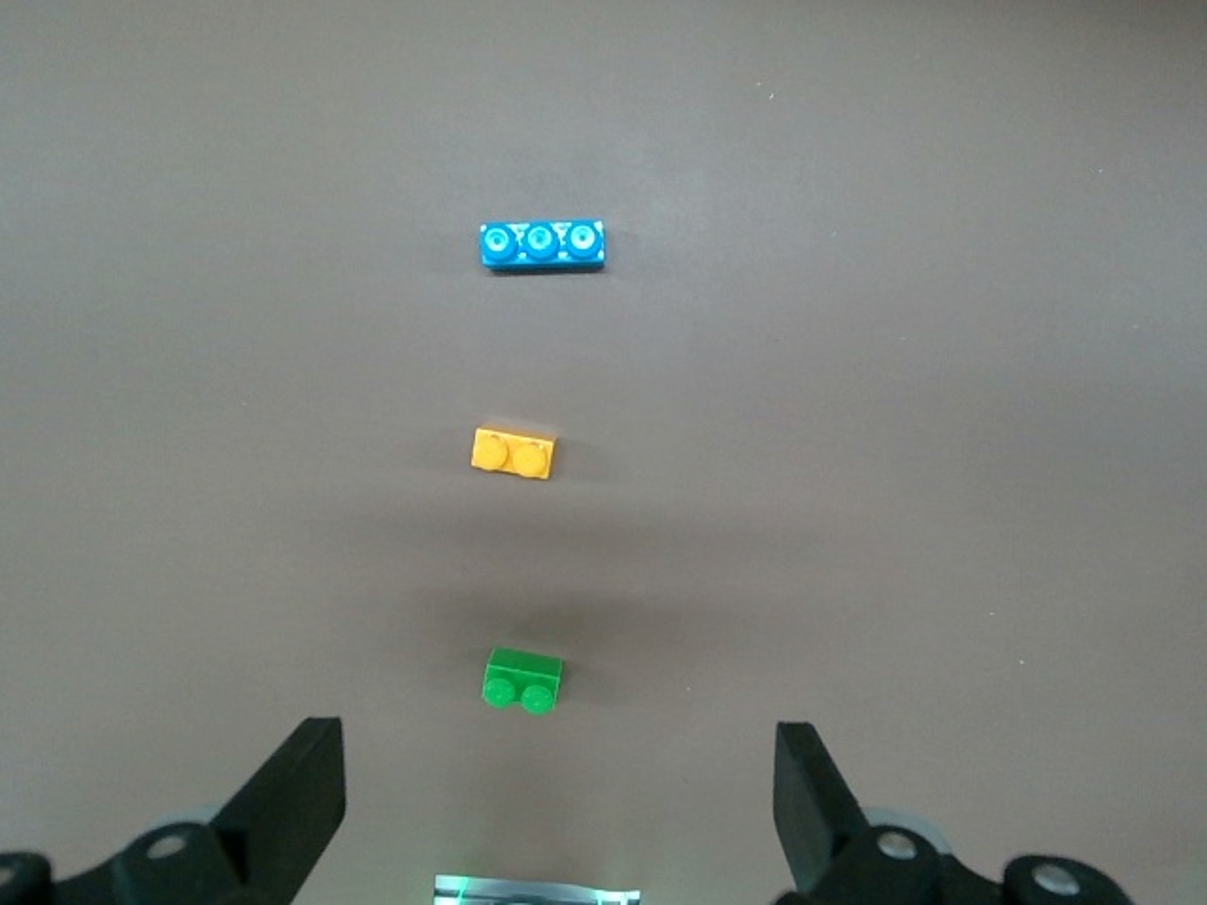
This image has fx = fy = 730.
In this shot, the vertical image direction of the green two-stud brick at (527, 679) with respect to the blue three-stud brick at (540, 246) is down.
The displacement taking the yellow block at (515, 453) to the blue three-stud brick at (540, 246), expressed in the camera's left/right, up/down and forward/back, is 2.2 centimetres right, 15.5 centimetres up and 2.9 centimetres back.
